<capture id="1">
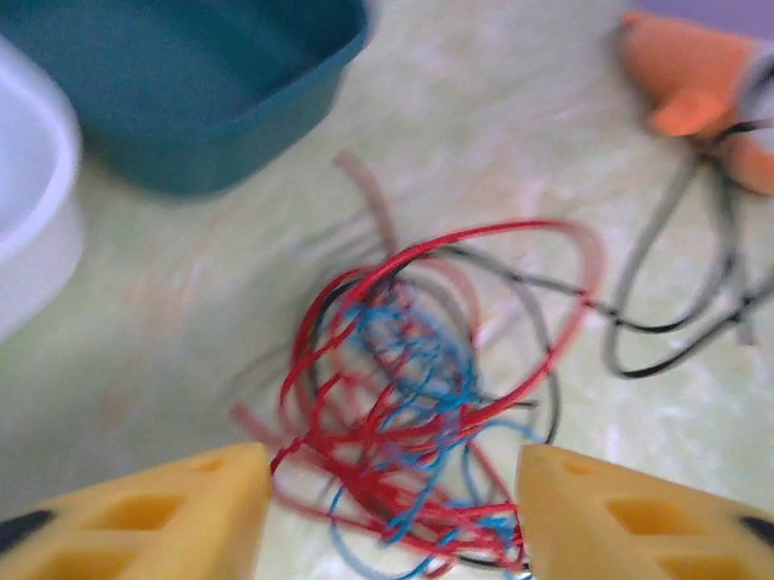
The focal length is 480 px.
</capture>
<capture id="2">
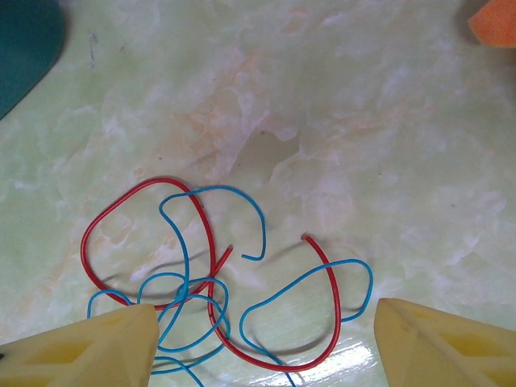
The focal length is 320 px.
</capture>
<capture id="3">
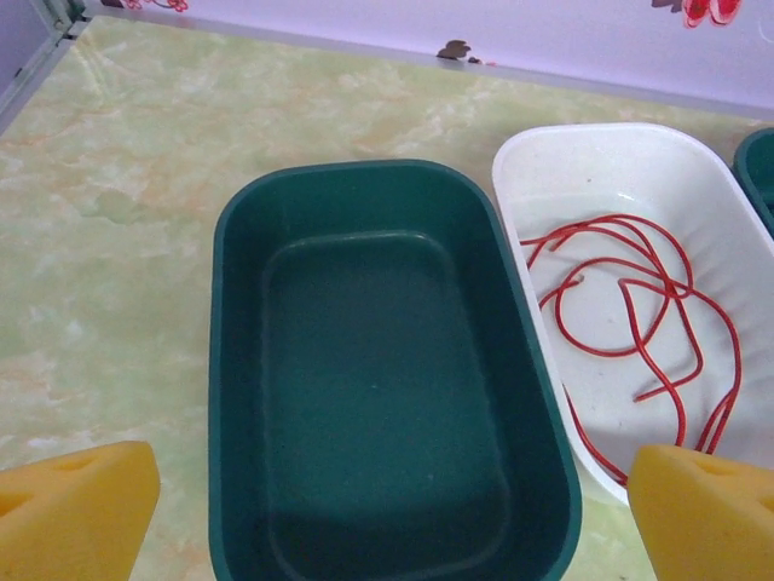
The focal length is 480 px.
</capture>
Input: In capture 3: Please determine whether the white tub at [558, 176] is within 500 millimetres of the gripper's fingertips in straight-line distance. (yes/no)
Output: yes
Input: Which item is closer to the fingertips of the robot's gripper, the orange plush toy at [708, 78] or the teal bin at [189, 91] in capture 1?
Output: teal bin
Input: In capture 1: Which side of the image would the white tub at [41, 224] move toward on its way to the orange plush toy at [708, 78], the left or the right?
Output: right
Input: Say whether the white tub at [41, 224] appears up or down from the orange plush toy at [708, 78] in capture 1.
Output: down
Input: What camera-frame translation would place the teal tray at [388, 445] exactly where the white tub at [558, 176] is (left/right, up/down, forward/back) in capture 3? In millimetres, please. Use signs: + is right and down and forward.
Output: (128, -176, 78)
